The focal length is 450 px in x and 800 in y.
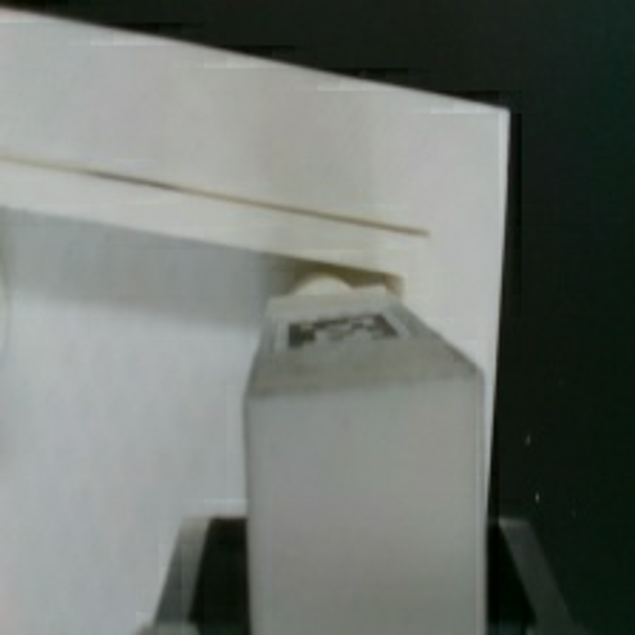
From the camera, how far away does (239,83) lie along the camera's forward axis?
0.379ft

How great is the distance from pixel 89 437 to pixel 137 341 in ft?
0.076

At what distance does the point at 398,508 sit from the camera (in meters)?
0.061

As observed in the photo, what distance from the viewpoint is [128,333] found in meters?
0.141

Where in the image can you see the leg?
(355, 469)

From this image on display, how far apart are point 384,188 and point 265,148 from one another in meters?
0.032

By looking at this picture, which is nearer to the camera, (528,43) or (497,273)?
(497,273)

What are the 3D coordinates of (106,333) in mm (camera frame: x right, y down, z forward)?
(-68, 4, 141)

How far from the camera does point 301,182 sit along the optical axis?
0.118 meters

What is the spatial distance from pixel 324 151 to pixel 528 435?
93mm

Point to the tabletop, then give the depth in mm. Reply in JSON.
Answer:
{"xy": [171, 143], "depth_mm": 115}

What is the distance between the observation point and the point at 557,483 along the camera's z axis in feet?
0.516

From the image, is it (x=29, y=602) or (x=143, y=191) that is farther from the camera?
(x=29, y=602)

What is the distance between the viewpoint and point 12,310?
13.9 cm

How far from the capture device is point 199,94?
0.115 m

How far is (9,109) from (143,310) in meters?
0.046

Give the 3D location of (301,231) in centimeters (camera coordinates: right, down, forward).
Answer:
(-0.5, -1.2, 11.8)

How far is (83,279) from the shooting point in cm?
14.0
